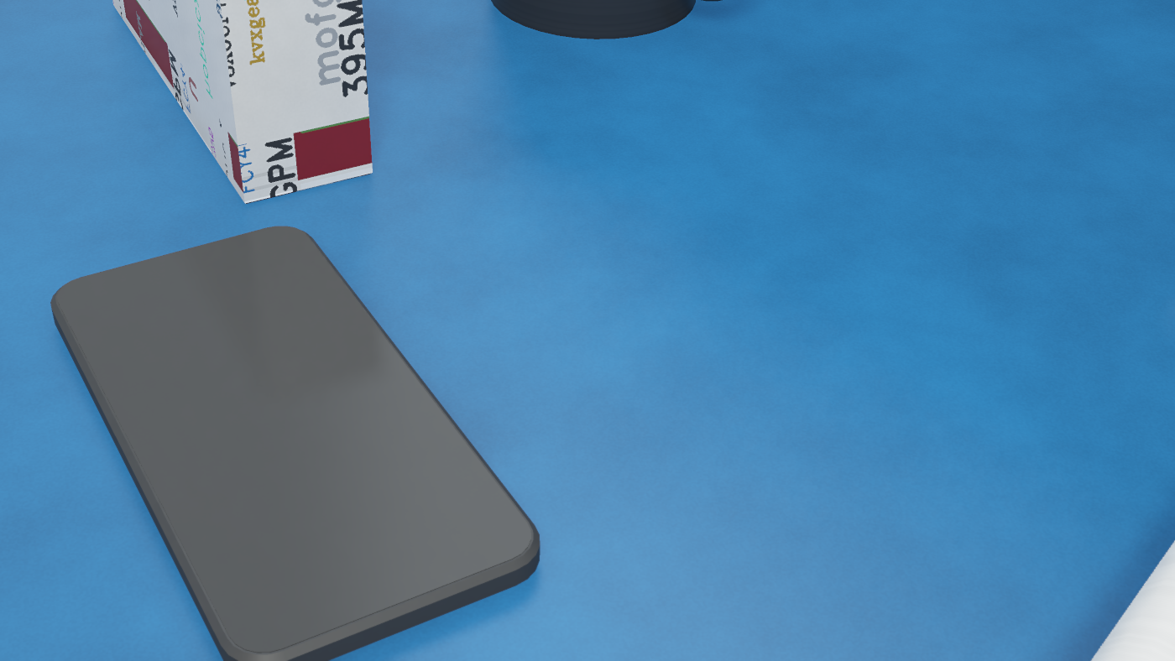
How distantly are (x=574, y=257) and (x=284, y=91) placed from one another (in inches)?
3.88

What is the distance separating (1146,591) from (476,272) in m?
0.204

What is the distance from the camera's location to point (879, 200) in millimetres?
475

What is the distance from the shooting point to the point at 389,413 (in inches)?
14.68

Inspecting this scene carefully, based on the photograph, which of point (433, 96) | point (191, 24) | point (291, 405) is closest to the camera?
point (291, 405)

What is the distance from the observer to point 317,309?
40.6cm

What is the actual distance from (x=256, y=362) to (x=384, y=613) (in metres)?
0.093

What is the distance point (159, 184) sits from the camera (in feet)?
1.538

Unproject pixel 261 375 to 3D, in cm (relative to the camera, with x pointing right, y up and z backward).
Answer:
(-8.3, -1.1, -38.3)

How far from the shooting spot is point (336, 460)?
14.12 inches

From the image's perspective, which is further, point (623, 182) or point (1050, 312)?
point (623, 182)

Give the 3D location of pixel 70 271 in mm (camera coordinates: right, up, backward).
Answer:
(-147, 17, -431)

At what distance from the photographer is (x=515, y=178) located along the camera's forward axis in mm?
479

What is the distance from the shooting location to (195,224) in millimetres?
452

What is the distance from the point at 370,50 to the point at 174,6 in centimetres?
8.8

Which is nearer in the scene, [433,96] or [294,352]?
[294,352]

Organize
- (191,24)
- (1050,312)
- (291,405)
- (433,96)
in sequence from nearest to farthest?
(291,405), (1050,312), (191,24), (433,96)

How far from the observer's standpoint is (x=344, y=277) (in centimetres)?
43.3

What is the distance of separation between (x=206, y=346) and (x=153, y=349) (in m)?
0.014

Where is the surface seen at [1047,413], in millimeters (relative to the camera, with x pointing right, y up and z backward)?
(120, -22, -394)

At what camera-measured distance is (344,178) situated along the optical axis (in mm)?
473

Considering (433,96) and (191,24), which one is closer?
(191,24)

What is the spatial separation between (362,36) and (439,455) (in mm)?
149
